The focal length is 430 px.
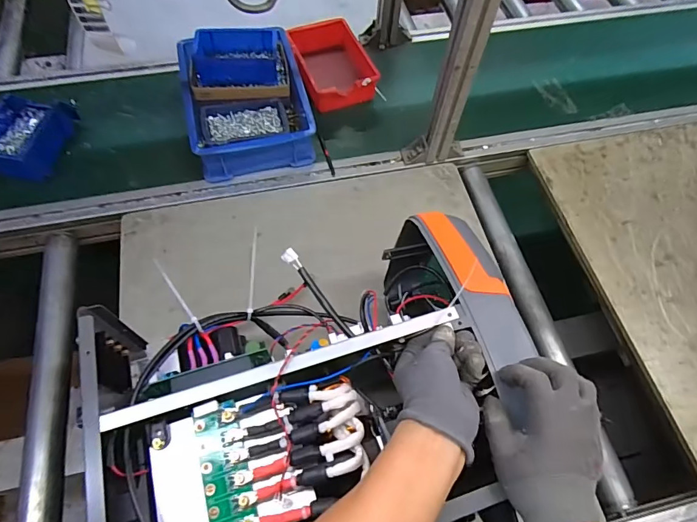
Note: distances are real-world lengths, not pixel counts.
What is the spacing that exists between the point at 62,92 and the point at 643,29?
1323mm

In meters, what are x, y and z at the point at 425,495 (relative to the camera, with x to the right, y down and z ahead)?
(0.057, 0.173, 0.319)

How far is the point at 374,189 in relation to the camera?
79.0 cm

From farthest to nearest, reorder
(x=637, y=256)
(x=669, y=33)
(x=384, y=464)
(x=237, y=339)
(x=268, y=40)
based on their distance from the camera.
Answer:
(x=669, y=33), (x=268, y=40), (x=637, y=256), (x=237, y=339), (x=384, y=464)

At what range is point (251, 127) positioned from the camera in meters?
0.776

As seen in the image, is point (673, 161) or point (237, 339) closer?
point (237, 339)

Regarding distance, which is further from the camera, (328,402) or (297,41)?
(297,41)

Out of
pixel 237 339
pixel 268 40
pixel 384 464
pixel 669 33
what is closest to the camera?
pixel 384 464

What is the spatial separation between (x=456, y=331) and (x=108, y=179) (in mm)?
682

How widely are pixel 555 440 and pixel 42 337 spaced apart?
2.297ft

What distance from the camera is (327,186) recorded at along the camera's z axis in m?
0.785

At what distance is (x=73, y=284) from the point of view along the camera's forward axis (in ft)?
2.325

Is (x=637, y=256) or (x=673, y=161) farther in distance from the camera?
(x=673, y=161)

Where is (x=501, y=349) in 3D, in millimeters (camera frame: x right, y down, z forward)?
(156, 90, 440)

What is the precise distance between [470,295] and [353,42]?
0.672 meters

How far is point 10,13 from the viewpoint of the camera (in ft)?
3.293

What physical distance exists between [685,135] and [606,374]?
1.663 ft

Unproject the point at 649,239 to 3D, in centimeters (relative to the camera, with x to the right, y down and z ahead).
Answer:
(52.4, -3.8, 75.4)

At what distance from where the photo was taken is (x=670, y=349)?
2.176 ft

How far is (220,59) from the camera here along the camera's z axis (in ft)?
2.682

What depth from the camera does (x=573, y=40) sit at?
102.0cm

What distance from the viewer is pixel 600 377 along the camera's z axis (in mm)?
871

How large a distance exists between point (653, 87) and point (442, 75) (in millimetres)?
626
